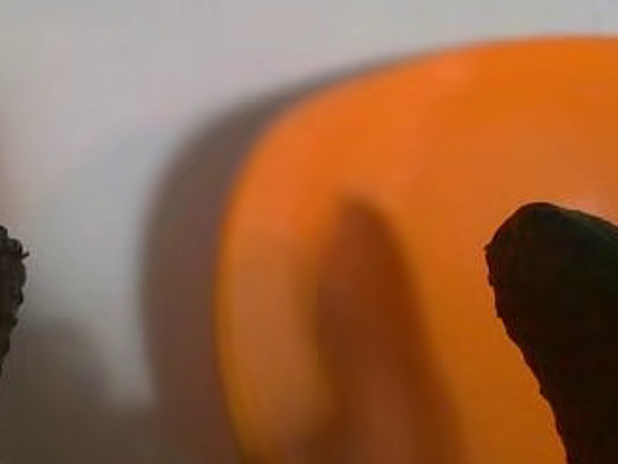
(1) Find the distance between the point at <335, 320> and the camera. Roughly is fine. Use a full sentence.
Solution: From the viewpoint of this photo, the point at <335, 320> is 12 cm away.
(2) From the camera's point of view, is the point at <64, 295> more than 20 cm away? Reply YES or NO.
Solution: NO
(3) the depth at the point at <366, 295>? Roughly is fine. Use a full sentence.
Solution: From the viewpoint of this photo, the point at <366, 295> is 12 cm away.
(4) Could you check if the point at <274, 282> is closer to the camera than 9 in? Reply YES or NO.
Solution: YES
